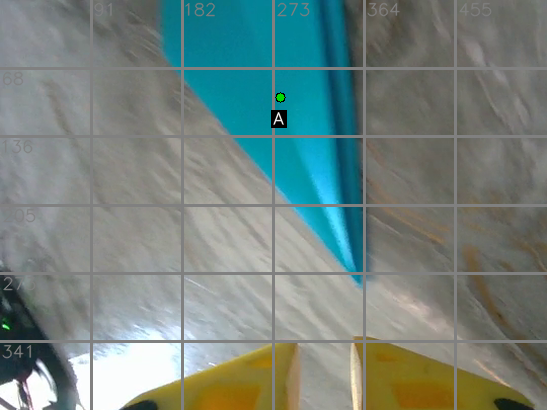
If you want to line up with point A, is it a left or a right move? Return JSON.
{"value": "left"}
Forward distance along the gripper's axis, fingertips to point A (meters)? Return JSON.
{"value_m": 0.070}
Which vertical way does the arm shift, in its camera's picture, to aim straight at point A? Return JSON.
{"value": "up"}
